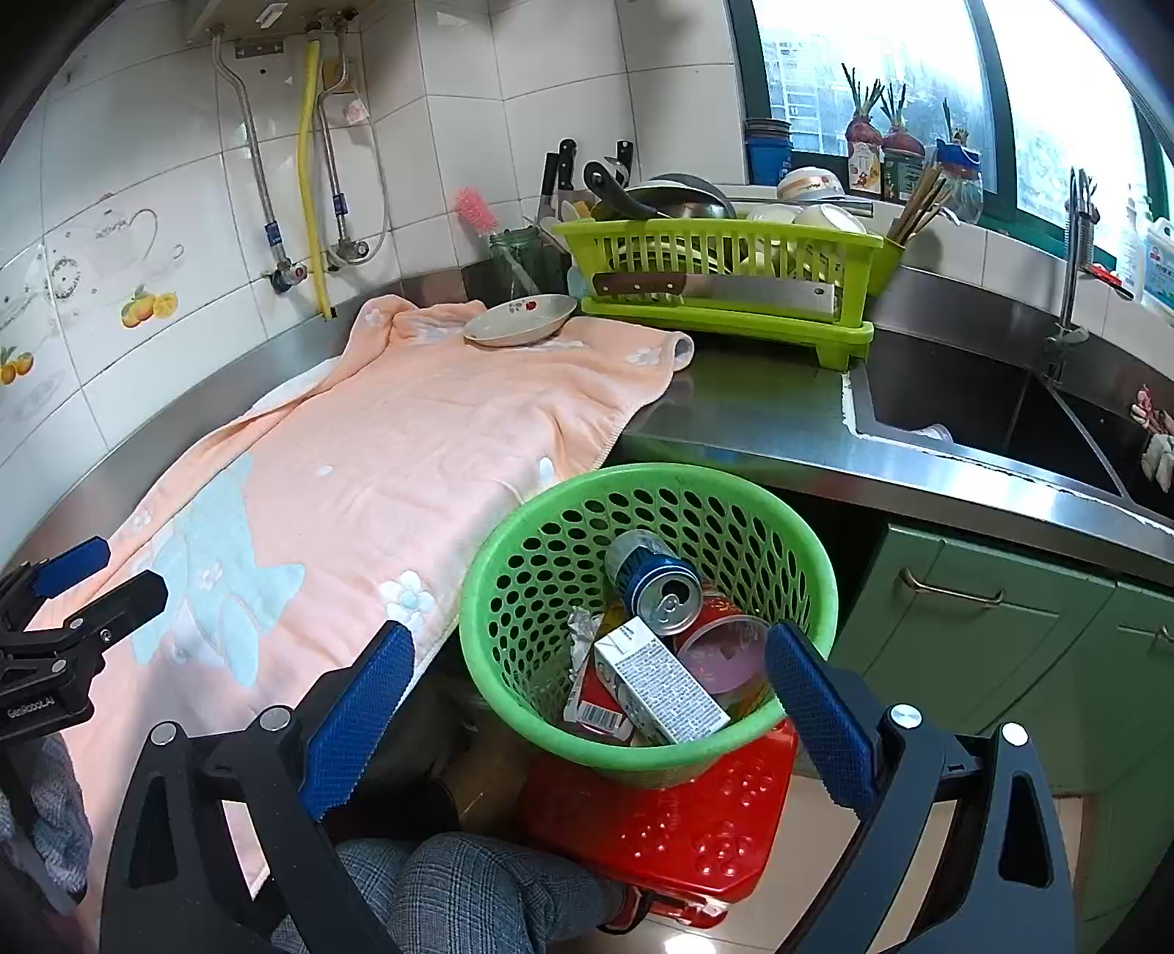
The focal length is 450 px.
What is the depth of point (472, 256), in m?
0.74
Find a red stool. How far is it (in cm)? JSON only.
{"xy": [695, 842], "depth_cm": 34.9}
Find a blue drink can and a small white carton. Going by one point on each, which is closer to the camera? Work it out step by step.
Blue drink can: at (658, 588), depth ≈ 33.8 cm
Small white carton: at (658, 693), depth ≈ 28.8 cm
Depths: 28.8 < 33.8
Closer: small white carton
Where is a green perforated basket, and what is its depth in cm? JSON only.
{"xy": [540, 564], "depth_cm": 40.7}
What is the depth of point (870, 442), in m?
0.36
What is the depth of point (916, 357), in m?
0.59
